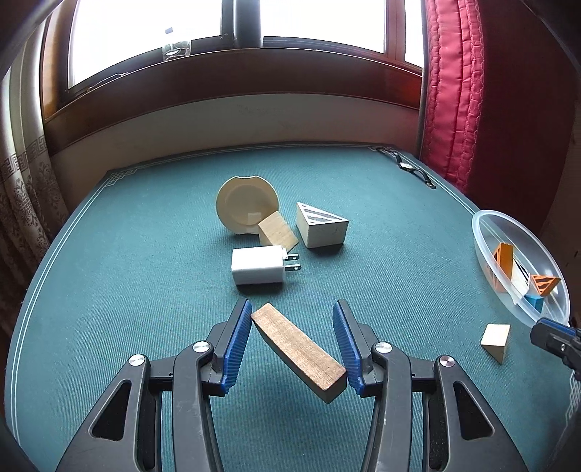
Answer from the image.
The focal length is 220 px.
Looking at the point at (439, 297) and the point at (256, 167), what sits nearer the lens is the point at (439, 297).
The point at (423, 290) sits 18.7 cm from the camera.
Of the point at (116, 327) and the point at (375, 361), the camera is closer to the point at (375, 361).
